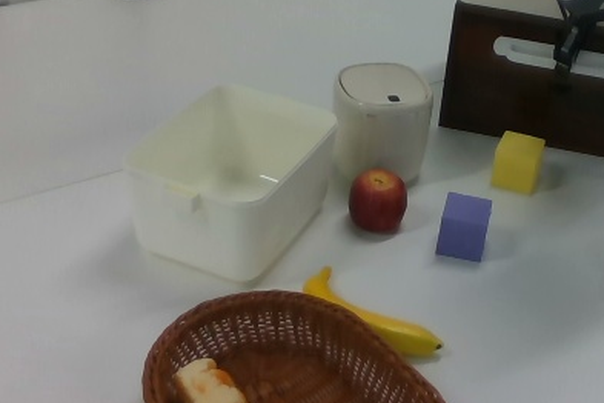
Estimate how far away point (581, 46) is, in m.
1.271
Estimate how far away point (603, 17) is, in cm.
121.1
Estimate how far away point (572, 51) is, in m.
1.229
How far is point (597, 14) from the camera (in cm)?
120.4
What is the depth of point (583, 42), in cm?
126.5
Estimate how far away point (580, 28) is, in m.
1.228
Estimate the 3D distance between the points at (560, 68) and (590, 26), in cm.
9.1
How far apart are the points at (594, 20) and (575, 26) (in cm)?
2.8
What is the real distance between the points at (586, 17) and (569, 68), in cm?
11.9
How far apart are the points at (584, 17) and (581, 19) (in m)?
0.005
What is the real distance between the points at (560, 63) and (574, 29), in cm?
8.5
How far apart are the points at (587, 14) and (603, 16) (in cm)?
2.0
